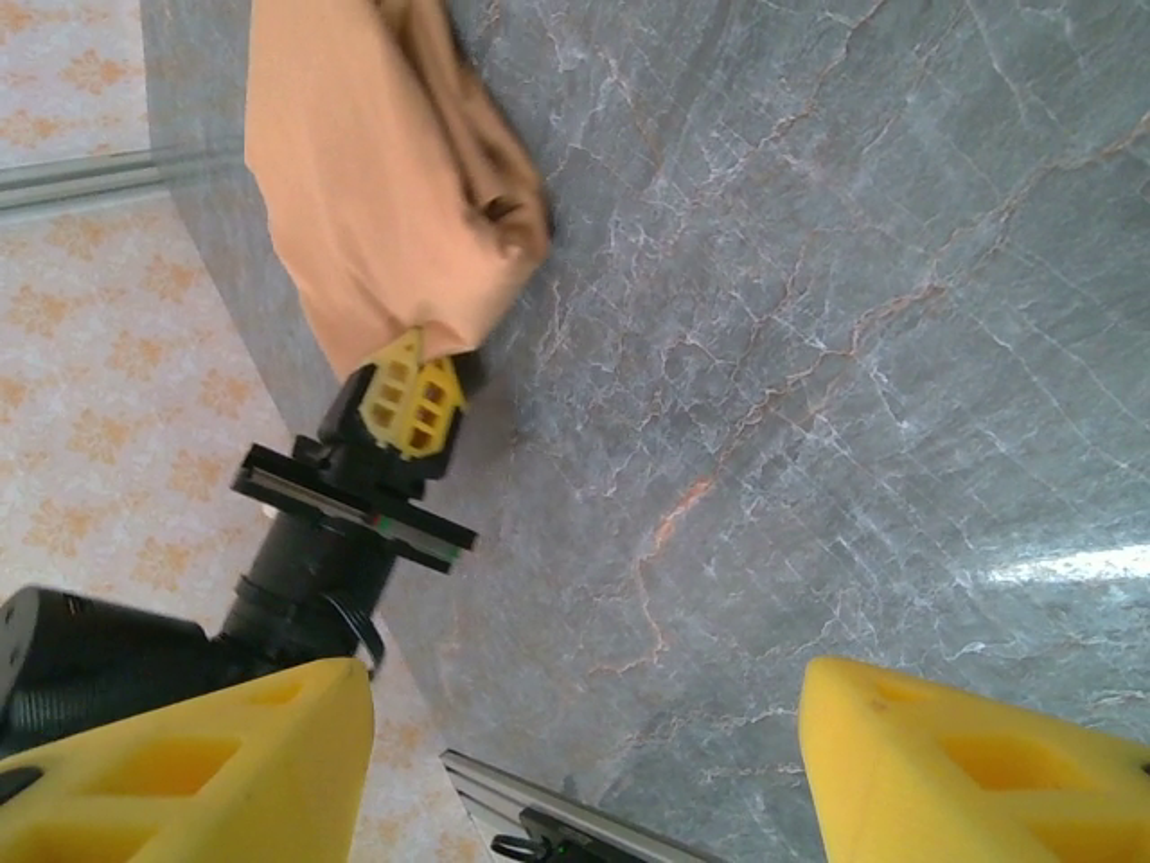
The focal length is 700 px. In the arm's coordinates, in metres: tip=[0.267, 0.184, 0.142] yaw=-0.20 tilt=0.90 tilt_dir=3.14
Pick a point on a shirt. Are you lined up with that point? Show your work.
Shirt: at (387, 180)
Going straight down, the gripper lands at: (1019, 379)
Error right in the picture ≈ -0.211 m
Error up in the picture ≈ 0.007 m
Picture right, in the arm's axes = (cos(yaw), sin(yaw)) = (cos(-0.20), sin(-0.20)) = (0.980, -0.199)
Picture up, in the arm's axes = (-sin(yaw), cos(yaw)) = (0.199, 0.980)
Move = error right × picture right + error up × picture up = -0.211 × (0.980, -0.199) + 0.007 × (0.199, 0.980) = (-0.205, 0.049) m
Goal = tip + move = (0.267, 0.184) + (-0.205, 0.049) = (0.062, 0.233) m
Distance to move = √((-0.205)² + 0.049²) = 0.211 m
Lined up (within 0.02 m)? 0.211 ≥ 0.02, so no
